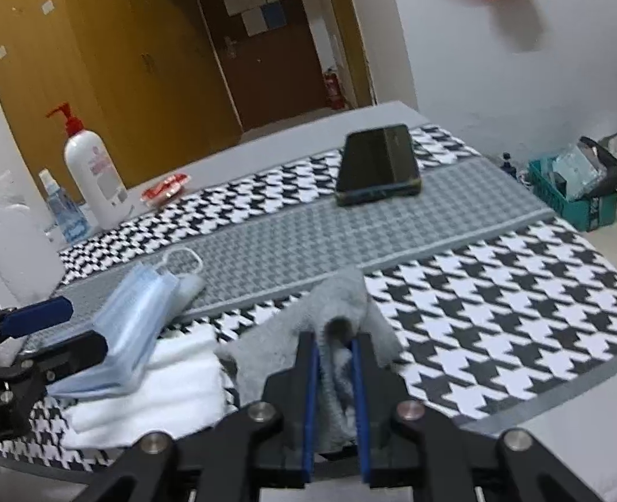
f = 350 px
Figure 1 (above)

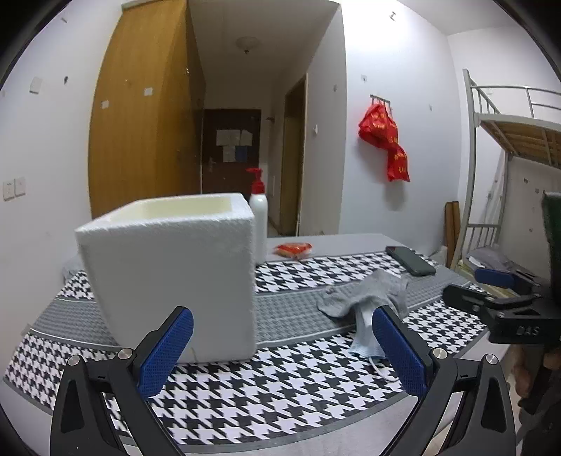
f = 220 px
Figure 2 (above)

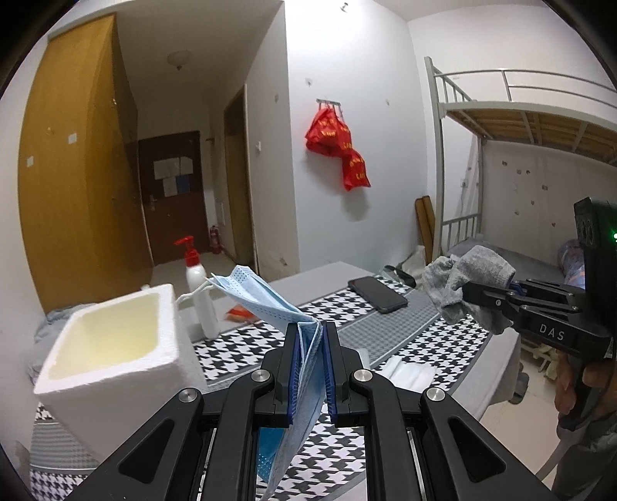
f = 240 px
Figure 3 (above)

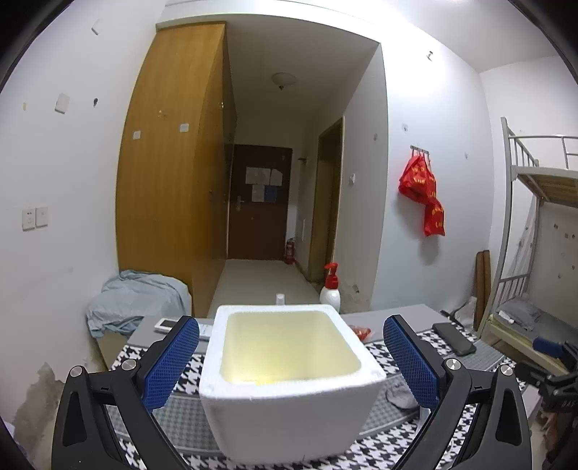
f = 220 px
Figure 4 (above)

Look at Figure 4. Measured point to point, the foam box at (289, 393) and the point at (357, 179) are 187.7 centimetres apart.
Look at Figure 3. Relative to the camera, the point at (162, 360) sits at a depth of 14.5 centimetres.
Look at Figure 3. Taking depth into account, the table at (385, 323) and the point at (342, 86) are 172.2 centimetres apart.
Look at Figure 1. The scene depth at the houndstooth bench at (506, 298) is 17.3 centimetres.
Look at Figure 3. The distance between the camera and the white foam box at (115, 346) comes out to 23.8 centimetres.
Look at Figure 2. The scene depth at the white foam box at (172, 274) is 16.4 centimetres.
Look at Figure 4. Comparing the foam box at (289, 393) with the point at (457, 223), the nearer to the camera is the foam box at (289, 393).
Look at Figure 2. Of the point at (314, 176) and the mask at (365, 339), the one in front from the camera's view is the mask at (365, 339).
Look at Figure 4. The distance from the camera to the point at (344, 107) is 194.6 centimetres.
